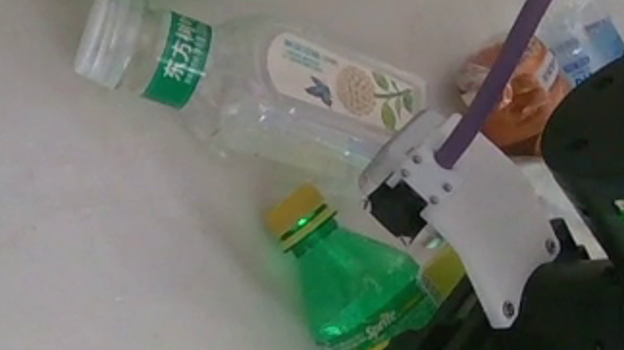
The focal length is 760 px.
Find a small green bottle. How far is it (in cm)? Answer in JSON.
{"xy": [364, 297], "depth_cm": 34.5}
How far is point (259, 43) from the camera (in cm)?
32.8
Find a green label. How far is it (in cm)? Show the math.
Position in the image: (189, 37)
Edges: (166, 103), (196, 19)
Size in pixels = sqrt((196 - 166)^2 + (103 - 19)^2) = 89 px
True size: about 3.8 cm
Depth = focal length * true size / size in pixels = 760 * 3.8 / 89 = 32.4 cm
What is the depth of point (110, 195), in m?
0.33
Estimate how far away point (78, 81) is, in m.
0.33
